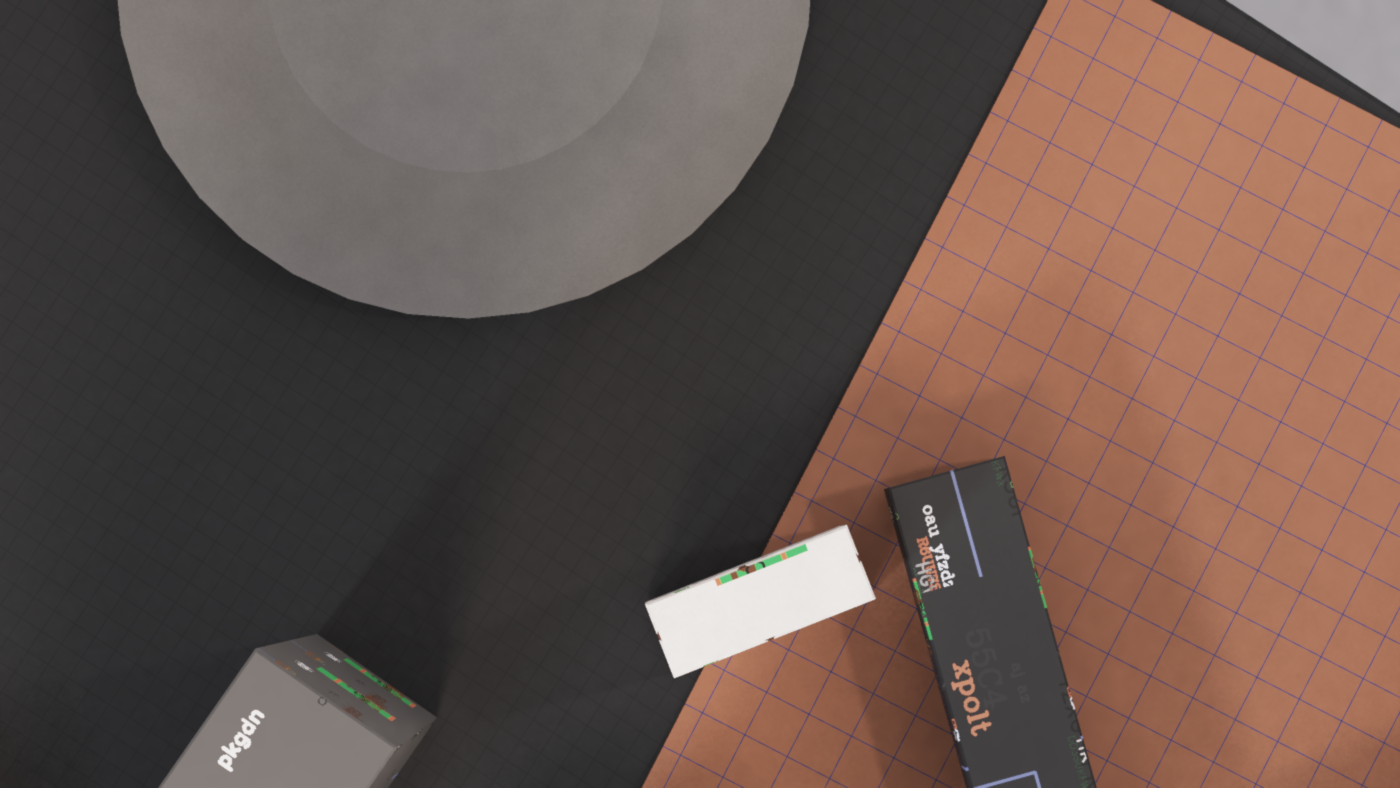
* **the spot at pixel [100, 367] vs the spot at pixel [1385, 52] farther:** the spot at pixel [1385, 52]
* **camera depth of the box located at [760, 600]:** 1.8 m
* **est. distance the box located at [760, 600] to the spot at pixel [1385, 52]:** 0.9 m
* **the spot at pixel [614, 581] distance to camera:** 1.9 m
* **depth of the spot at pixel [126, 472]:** 1.9 m
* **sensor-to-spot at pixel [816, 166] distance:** 1.9 m
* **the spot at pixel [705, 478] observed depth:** 1.9 m
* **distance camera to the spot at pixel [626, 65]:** 1.9 m
